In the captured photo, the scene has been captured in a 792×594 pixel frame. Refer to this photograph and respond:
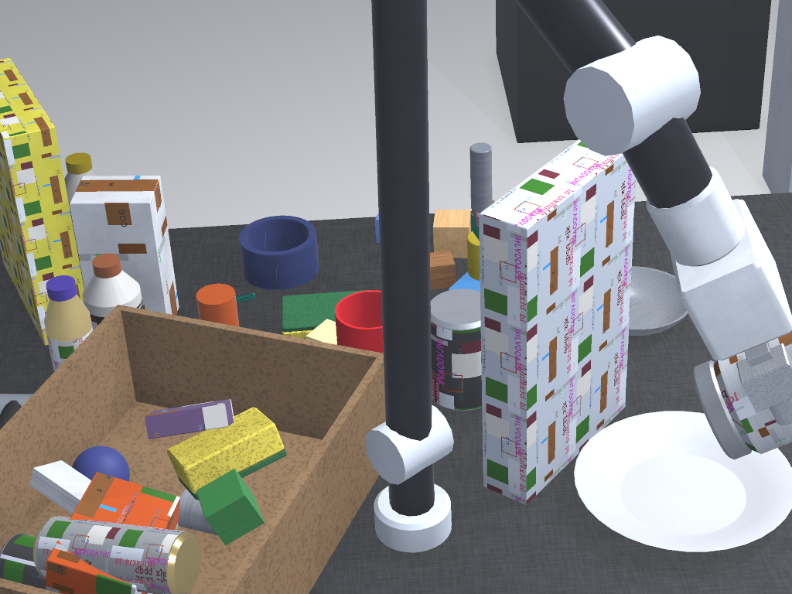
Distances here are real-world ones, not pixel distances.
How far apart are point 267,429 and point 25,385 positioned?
0.372 m

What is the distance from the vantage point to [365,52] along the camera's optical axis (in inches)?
152.33

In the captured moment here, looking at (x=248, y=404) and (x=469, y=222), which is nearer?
(x=248, y=404)

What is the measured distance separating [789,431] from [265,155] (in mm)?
2505

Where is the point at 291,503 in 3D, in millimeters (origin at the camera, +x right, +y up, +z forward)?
(-90, -177, 1342)

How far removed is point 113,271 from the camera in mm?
1667

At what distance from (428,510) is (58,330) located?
447mm

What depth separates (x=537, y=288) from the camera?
4.556 ft

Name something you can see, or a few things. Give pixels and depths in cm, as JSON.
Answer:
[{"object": "can", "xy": [456, 349], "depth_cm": 159.0}, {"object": "cube", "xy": [442, 270], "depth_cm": 182.4}]

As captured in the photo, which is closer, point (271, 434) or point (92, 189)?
point (271, 434)

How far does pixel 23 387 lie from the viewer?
1708 mm

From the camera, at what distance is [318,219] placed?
318.8 cm

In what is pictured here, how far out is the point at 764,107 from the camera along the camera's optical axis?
3521 mm

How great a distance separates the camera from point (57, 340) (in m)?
1.631

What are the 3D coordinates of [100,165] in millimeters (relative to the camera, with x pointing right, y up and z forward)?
(-648, 287, 3424)

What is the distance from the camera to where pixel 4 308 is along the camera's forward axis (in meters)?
1.842

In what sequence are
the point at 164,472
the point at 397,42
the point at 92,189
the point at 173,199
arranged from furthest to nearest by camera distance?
the point at 173,199, the point at 92,189, the point at 164,472, the point at 397,42

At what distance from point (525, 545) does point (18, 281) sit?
0.726 meters
